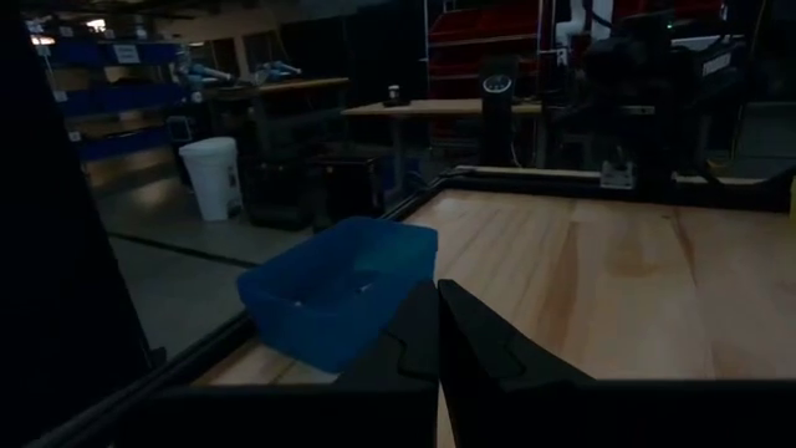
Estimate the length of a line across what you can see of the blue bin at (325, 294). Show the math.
Physical size ≈ 18.8 cm
Opposite edges: (261, 339), (436, 245)
Size in the image = √((436 - 261)² + (339 - 245)²) = 199 px
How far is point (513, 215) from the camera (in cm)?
63.1
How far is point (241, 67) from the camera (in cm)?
452.1
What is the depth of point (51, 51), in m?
3.448
